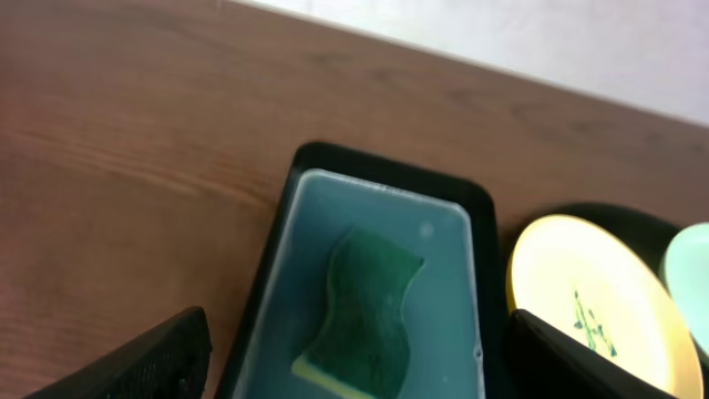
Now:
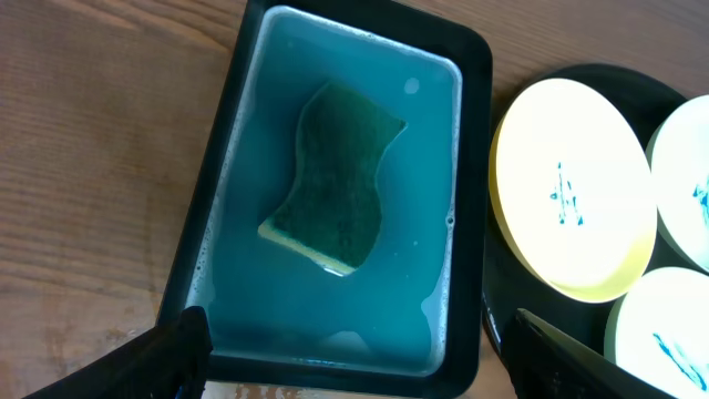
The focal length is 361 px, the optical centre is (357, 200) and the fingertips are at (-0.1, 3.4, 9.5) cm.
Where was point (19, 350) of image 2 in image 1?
out of view
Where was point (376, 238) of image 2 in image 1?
[406, 373]
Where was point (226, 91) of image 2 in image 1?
[270, 236]
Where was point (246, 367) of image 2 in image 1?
out of view
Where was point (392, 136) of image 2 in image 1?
[413, 273]
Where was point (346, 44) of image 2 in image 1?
[367, 198]
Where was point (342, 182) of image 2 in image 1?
[371, 316]
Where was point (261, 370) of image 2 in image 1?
out of view
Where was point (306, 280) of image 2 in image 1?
out of view
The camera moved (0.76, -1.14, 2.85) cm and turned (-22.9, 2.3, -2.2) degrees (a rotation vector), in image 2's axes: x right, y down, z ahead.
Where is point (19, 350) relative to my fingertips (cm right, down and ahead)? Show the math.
Same point in image 1: out of view, so can't triangulate
Depth by eye ≈ 19.3 cm
Right of the camera ≈ -18.3 cm
Down from the camera ≈ 8.1 cm
From the fingertips = (right, down, depth) − fingertips = (-18.3, 8.1, 19.3) − (-0.1, 3.4, 9.5) = (-18.2, 4.7, 9.8) cm
Would closing now pinch that exact spot? no
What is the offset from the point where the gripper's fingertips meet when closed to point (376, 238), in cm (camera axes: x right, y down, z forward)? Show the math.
Same point in image 1: (406, 373)
Lens distortion: small
Corrected for the turn = (406, 373) rotated by (22.9, -2.3, 2.2) degrees = (384, 218)
Parallax in y = 218 − 238 = -20 px
Pixels from centre = 218 − 200 = 18 px
Depth = (focal length × move down − pixels from centre × move ahead) ÷ parallax = (361 × (-1.14) − 18 × 2.85) ÷ (-20) = (-411.54 − 51.3) ÷ (-20) = -462.84 ÷ (-20) = 23.1 cm
Right of the camera = (x − centre x) × depth ÷ focal length = (376 − 357) × 23.1 ÷ 361 = 1.2 cm
Down from the camera = (y − centre y) × depth ÷ focal length = (238 − 200) × 23.1 ÷ 361 = 2.4 cm
From the fingertips = (right, down, depth) − fingertips = (1.2, 2.4, 23.1) − (-0.1, 3.4, 9.5) = (1.3, -1.0, 13.6) cm
Would closing now pinch that exact spot? no
